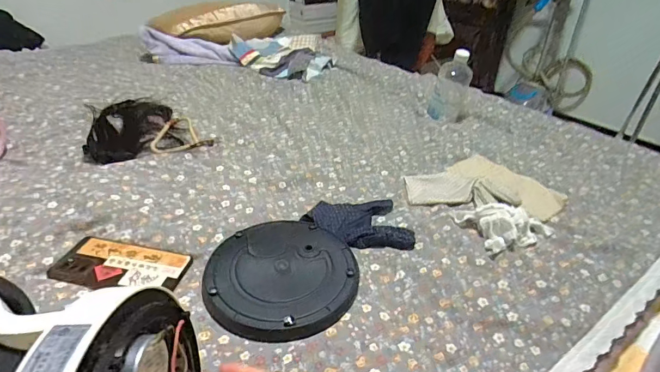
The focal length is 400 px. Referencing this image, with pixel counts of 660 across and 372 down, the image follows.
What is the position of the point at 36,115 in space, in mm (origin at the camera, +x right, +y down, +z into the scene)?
(-652, -157, 891)

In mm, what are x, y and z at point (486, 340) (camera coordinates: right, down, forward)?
(186, 183, 476)

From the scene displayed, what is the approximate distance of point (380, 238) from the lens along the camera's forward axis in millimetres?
566

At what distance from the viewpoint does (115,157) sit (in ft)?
2.436

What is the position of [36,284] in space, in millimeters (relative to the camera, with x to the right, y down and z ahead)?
(-368, 123, 503)

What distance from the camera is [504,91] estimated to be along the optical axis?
2413 mm

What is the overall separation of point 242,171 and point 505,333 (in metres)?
0.486

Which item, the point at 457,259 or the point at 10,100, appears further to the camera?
the point at 10,100

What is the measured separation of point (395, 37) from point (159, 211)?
1800 mm

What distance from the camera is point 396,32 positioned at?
6.792ft

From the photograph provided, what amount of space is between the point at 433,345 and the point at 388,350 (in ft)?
0.180

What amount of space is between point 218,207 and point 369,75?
754 millimetres

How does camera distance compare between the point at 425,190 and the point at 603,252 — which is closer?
the point at 603,252

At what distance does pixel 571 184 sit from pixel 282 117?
613 mm

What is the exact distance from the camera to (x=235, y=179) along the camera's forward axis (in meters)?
0.696

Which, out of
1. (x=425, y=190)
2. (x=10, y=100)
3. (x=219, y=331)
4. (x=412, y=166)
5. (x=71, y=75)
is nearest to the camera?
(x=219, y=331)

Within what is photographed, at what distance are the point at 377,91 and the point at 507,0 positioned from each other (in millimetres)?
1550

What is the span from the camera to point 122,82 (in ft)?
3.609

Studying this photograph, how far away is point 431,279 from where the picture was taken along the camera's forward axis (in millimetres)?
533

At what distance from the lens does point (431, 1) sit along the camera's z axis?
6.160 feet

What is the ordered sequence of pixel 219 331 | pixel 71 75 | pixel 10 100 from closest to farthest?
1. pixel 219 331
2. pixel 10 100
3. pixel 71 75

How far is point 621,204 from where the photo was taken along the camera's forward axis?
672 mm
